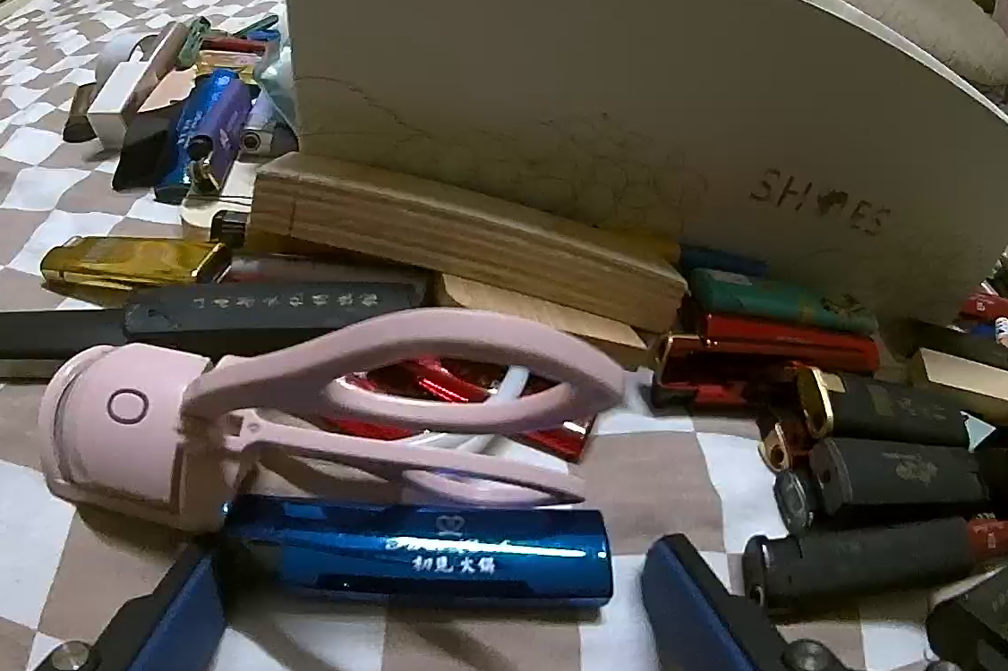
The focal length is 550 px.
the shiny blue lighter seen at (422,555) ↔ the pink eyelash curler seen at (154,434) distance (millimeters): 56
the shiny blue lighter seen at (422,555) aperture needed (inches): 0.8
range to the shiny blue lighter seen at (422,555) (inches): 4.1
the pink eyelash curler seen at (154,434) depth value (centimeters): 9.2
